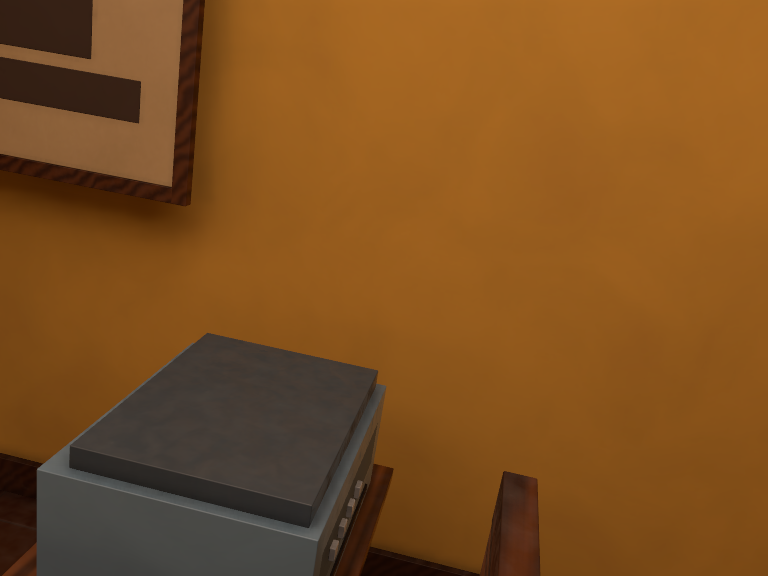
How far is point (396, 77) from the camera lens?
1.752 meters

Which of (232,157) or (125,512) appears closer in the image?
(125,512)

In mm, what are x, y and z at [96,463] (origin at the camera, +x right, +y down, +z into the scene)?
(-431, 263, 1085)

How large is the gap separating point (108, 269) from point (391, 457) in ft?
3.152

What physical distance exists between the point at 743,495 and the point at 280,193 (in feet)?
4.732

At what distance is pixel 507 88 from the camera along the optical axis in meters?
1.712

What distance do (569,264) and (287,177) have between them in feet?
2.462

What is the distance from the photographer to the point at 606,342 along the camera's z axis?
184.1 centimetres

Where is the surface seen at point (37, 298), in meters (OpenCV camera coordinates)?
(-1.013, 0.031, 2.116)

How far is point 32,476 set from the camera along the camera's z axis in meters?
2.275

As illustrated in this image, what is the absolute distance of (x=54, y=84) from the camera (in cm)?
176.1

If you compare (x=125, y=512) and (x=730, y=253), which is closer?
(x=125, y=512)

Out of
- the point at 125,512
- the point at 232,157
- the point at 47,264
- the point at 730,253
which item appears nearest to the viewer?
the point at 125,512

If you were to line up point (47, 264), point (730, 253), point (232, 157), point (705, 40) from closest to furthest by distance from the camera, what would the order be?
1. point (705, 40)
2. point (730, 253)
3. point (232, 157)
4. point (47, 264)

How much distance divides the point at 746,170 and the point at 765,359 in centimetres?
47.2

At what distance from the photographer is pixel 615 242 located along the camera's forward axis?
1.767 meters

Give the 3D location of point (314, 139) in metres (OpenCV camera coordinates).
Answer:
(-0.176, -0.376, 1.832)

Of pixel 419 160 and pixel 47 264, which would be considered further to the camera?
pixel 47 264

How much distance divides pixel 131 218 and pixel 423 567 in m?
1.293

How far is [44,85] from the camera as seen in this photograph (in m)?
1.766

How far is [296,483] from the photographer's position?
1081mm

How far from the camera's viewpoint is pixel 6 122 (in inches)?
71.51

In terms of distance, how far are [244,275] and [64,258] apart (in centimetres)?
53.9
